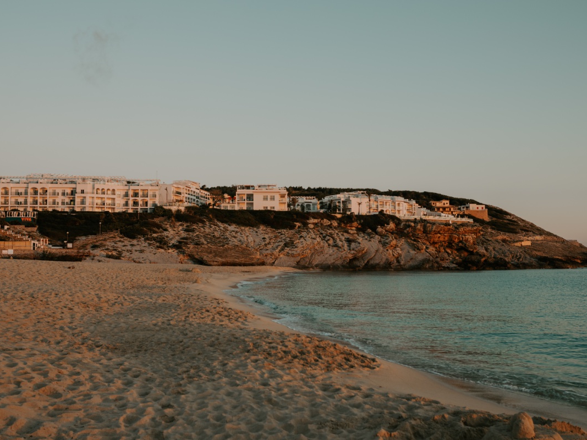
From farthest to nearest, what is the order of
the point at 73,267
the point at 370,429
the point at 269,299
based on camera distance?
the point at 73,267 > the point at 269,299 > the point at 370,429

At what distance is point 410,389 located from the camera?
9106 millimetres

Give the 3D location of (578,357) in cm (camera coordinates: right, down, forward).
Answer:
(914, 443, 1363)

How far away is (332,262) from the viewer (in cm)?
7146

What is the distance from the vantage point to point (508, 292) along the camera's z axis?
37.9 meters

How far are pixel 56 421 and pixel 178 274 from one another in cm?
3303

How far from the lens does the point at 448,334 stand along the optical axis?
55.1 feet

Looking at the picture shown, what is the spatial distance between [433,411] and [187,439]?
3.89 meters

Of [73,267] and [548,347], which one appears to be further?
[73,267]

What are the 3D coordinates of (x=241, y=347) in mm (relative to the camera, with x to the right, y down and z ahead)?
(-1365, 3367, 10856)

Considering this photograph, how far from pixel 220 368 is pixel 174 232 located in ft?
198

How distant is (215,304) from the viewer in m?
19.6

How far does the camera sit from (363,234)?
3088 inches

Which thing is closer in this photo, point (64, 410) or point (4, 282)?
point (64, 410)

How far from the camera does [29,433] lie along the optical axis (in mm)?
5060

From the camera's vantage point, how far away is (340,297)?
1151 inches

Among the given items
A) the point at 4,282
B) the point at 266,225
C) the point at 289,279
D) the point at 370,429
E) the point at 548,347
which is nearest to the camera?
the point at 370,429

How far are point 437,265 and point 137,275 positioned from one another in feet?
206

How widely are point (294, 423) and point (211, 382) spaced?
7.97 ft

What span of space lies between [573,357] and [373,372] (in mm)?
8052

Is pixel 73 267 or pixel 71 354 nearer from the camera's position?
pixel 71 354

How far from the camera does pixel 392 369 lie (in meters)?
10.7

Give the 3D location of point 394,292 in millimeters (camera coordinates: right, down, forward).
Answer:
(8178, 5910, 34080)
